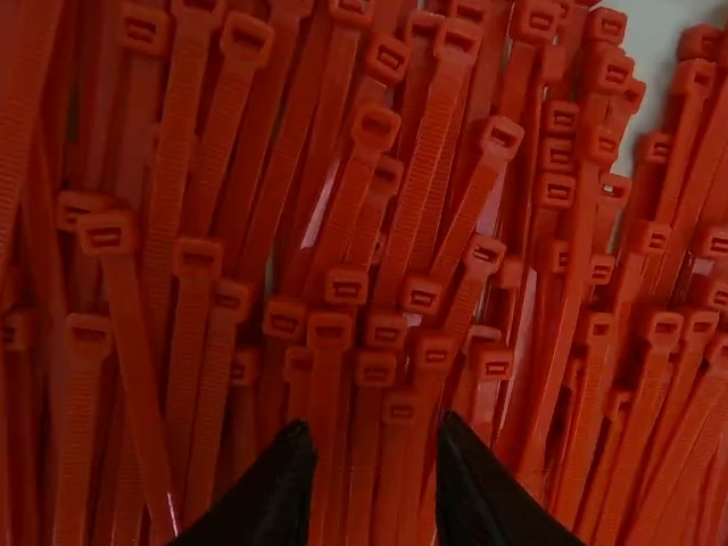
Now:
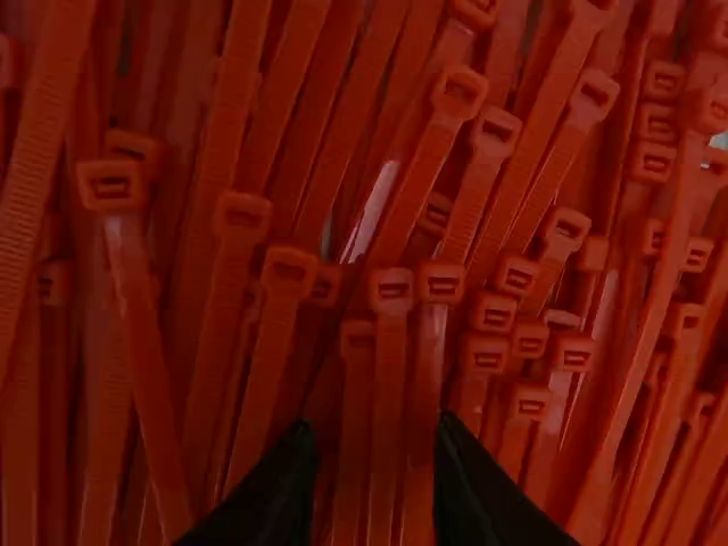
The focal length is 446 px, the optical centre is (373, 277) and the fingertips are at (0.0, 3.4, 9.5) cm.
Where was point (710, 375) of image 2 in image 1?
[625, 375]
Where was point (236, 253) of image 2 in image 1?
[193, 289]
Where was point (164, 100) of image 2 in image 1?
[111, 162]
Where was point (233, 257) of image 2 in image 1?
[191, 293]
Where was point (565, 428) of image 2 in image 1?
[499, 429]
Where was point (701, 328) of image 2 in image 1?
[612, 333]
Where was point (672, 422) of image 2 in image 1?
[593, 419]
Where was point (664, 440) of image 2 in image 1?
[588, 437]
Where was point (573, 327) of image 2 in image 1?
[494, 340]
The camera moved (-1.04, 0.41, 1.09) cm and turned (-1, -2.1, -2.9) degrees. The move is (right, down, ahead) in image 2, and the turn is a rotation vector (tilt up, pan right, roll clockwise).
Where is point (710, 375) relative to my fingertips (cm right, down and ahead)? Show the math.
Match in image 1: (625, 375)
Lens distortion: small
Corrected for the turn = (625, 375) rotated by (1, 2.1, 2.9) degrees = (641, 382)
Shift in x = 641 - 710 = -69 px
Pixels from centre = 641 - 373 = 268 px
Depth = (focal length × move right - pixels from centre × move ahead) / shift = (446 × (-1.04) - 268 × 1.09) / (-69) = (-463.84 - 292.12) / (-69) = -755.96 / (-69) = 11.0 cm
Right of the camera = (x - centre x) × depth / focal length = (710 - 373) × 11.0 / 446 = 8.3 cm
Down from the camera = (y - centre y) × depth / focal length = (375 - 277) × 11.0 / 446 = 2.4 cm
Offset = (right, down, depth) - fingertips = (8.3, 2.4, 11.0) - (0.0, 3.4, 9.5) = (8.3, -1.0, 1.5) cm
Is that point where the fingertips would close? no
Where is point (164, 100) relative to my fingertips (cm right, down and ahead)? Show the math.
Match in image 1: (111, 162)
Lens distortion: small
Corrected for the turn = (111, 162) rotated by (1, 2.1, 2.9) degrees = (138, 144)
Shift in y = 144 - 100 = 44 px
Pixels from centre = 144 - 277 = -133 px
Depth = (focal length × move down - pixels from centre × move ahead) / shift = (446 × 0.41 - (-133) × 1.09) / 44 = (182.86 - (-144.97)) / 44 = 327.83 / 44 = 7.5 cm
Right of the camera = (x - centre x) × depth / focal length = (164 - 373) × 7.5 / 446 = -3.5 cm
Down from the camera = (y - centre y) × depth / focal length = (100 - 277) × 7.5 / 446 = -3.0 cm
Offset = (right, down, depth) - fingertips = (-3.5, -3.0, 7.5) - (0.0, 3.4, 9.5) = (-3.5, -6.4, -2.0) cm
Is that point where the fingertips would close? no
